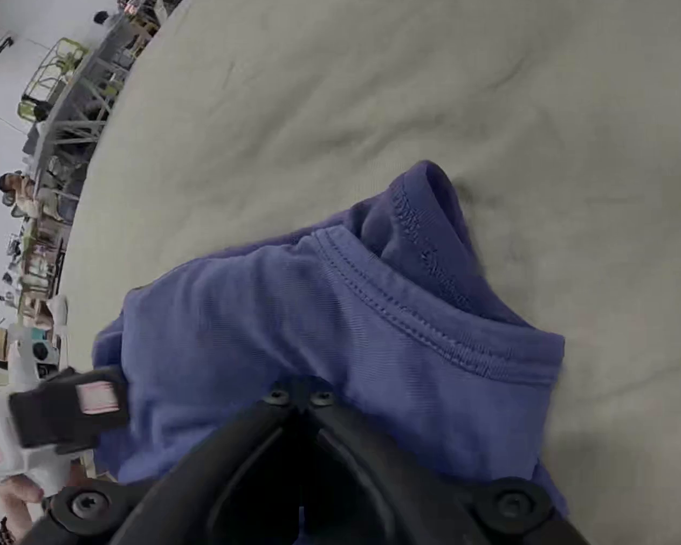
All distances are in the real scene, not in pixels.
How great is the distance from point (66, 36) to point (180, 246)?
8.98 metres

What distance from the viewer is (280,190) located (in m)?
0.18

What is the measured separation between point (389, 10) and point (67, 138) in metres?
1.63

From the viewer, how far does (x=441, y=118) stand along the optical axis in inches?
4.89

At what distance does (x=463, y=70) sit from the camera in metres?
0.12

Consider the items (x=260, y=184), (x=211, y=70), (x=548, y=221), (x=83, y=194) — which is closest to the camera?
(x=548, y=221)

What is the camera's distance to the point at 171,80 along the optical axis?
40.2 cm

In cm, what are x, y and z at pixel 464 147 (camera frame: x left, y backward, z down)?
(-5.3, -11.6, -5.1)

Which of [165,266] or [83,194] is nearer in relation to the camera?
[165,266]

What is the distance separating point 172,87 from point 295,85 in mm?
351

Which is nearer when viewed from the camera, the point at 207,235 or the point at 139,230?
the point at 207,235

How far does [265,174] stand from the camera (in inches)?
7.43

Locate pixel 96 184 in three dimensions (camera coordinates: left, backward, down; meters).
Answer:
(0.665, -0.633, -0.233)

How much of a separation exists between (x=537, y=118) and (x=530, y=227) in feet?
0.15

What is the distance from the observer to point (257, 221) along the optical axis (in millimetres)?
185

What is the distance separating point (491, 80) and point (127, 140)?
2.177 ft

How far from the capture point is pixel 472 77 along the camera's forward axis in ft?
0.38

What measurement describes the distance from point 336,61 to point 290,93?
0.04 m

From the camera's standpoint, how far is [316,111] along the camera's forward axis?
0.17m

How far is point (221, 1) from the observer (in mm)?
391

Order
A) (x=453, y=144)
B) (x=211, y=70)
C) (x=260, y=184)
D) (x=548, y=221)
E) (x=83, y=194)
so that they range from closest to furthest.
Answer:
(x=548, y=221), (x=453, y=144), (x=260, y=184), (x=211, y=70), (x=83, y=194)

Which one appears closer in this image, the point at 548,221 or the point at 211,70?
the point at 548,221

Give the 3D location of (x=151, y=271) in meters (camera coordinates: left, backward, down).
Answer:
(0.186, -0.264, 0.002)
